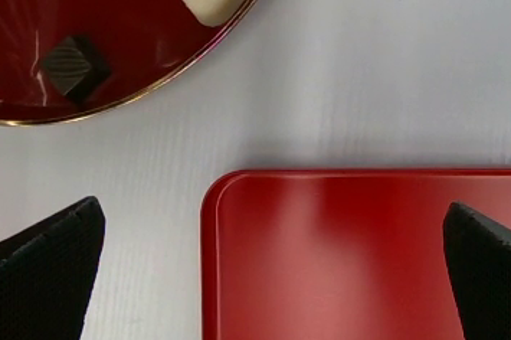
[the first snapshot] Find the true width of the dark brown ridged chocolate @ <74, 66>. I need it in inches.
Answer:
Approximately 1.1 inches.
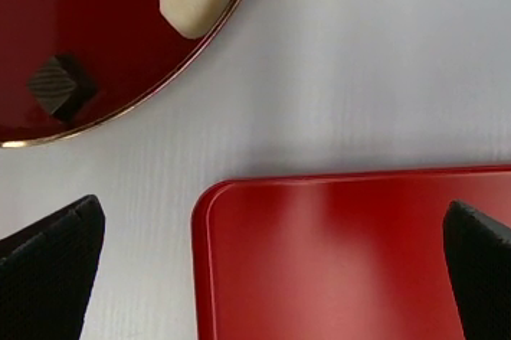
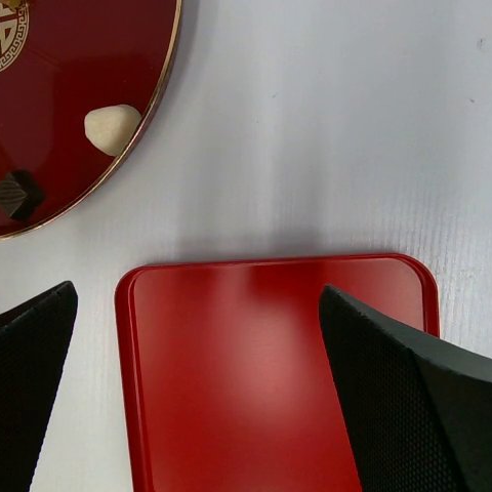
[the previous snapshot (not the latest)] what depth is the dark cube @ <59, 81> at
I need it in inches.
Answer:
Close to 11.0 inches.
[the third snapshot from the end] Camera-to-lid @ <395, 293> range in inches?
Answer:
Depth: 10.5 inches.
